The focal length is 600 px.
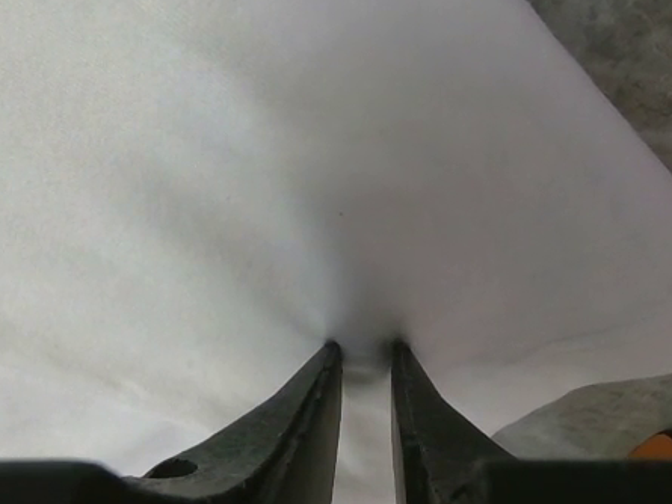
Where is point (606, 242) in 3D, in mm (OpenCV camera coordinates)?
(62, -2, 131)

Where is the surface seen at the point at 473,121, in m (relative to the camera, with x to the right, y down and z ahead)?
(0.025, -0.024, 0.108)

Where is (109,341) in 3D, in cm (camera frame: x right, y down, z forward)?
(-5.2, 2.1, 14.0)

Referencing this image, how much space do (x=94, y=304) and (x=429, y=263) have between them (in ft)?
0.243

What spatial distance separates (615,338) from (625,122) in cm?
6.9

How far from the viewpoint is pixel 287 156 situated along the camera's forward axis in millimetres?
111

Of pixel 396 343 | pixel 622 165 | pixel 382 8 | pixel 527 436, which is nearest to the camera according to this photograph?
pixel 382 8

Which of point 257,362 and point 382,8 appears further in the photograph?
point 257,362

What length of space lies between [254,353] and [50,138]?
0.069m

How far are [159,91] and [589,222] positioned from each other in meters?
0.090

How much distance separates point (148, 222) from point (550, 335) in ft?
0.340

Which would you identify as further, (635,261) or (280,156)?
(635,261)

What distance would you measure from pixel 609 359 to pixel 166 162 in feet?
0.420

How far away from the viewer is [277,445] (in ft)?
0.276

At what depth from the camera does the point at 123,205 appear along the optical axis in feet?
0.382

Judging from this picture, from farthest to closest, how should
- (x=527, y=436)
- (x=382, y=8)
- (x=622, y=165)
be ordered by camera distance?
(x=527, y=436) → (x=622, y=165) → (x=382, y=8)

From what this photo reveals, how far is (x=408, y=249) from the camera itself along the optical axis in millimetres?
130

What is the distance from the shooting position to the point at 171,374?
149 millimetres

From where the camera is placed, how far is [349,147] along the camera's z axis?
0.111 metres

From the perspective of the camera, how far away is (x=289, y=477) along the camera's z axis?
74mm

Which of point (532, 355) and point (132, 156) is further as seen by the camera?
point (532, 355)

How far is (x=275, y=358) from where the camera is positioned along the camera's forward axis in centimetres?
15.1

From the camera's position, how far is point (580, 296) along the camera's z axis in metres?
0.144
